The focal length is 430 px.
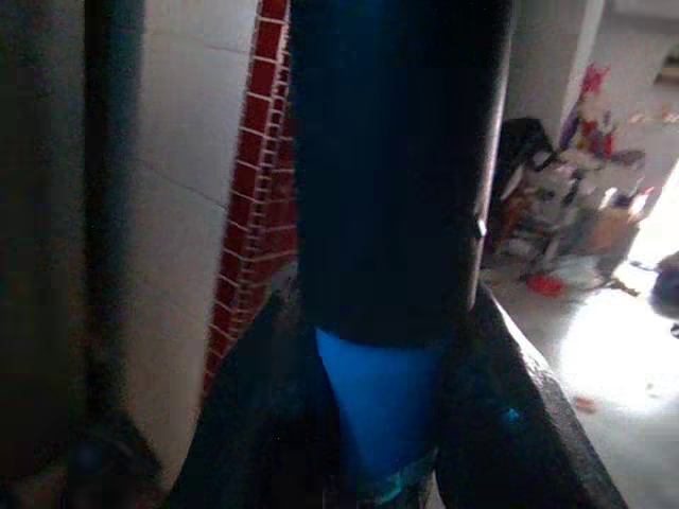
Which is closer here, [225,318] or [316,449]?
[316,449]

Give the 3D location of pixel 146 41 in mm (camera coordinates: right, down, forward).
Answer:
(-356, -386, 789)

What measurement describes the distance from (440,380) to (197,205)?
0.772 meters

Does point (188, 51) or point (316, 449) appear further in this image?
point (188, 51)

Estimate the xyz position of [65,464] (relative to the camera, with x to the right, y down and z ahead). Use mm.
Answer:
(-592, 462, 925)

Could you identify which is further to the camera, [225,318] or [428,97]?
[225,318]

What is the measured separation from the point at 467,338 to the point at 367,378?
0.053 feet

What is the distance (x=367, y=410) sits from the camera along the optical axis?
0.062m

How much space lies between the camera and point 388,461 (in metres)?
0.066

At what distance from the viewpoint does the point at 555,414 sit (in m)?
0.060

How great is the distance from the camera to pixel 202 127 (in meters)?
0.743

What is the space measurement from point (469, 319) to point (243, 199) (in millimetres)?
671

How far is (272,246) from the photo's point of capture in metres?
0.756

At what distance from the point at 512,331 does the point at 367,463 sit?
0.102 feet

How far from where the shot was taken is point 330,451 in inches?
2.47

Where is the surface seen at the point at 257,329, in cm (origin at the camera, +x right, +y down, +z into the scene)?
(-1.3, 1.2, 6.7)

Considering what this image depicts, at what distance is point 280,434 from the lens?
0.185ft

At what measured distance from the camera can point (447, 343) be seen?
0.062m

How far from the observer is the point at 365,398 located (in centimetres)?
6.1

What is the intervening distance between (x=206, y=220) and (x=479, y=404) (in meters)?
0.758

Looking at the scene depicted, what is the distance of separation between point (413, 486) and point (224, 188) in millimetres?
706
